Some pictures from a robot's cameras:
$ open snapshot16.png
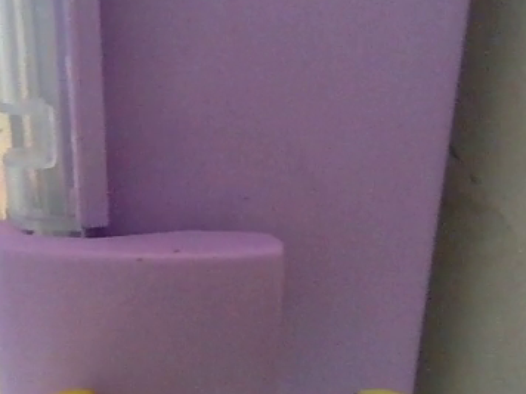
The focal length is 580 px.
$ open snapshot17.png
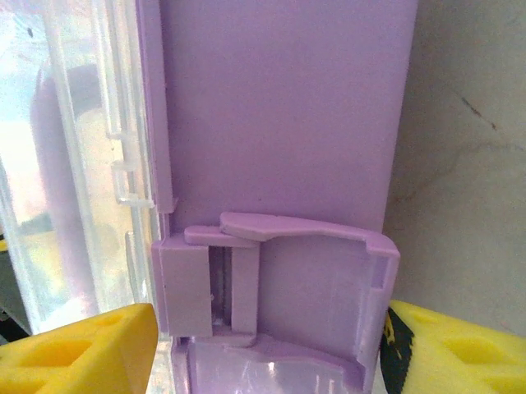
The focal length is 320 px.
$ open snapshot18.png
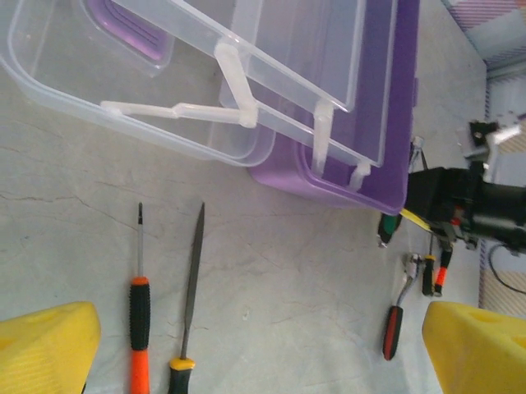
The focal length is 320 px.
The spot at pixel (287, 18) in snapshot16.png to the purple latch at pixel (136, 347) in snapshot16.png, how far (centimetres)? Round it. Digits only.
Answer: 6
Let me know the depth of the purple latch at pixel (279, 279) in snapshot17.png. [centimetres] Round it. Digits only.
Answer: 9
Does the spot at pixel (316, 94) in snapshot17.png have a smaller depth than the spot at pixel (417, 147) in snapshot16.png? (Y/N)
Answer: Y
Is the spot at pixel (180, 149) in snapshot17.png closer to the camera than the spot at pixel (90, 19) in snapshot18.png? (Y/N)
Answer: Y
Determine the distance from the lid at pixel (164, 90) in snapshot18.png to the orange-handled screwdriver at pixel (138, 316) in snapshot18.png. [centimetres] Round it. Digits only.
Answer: 16
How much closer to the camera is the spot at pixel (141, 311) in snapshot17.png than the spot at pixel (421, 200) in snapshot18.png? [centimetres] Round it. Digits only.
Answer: 25
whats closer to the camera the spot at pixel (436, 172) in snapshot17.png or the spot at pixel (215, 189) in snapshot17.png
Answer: spot at pixel (215, 189) in snapshot17.png
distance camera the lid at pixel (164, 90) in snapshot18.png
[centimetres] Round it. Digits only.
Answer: 23
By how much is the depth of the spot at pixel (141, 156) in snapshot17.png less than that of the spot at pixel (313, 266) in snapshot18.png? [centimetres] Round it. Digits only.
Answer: 25
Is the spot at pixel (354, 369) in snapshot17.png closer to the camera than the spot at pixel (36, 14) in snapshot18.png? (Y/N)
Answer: Y
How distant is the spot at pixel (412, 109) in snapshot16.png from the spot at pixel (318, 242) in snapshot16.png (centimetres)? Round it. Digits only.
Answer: 3
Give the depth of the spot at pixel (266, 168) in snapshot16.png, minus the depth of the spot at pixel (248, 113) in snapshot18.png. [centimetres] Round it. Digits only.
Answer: -7
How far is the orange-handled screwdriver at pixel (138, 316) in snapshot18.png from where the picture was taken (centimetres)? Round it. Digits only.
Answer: 21
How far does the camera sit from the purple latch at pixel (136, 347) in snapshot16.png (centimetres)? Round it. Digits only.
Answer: 9
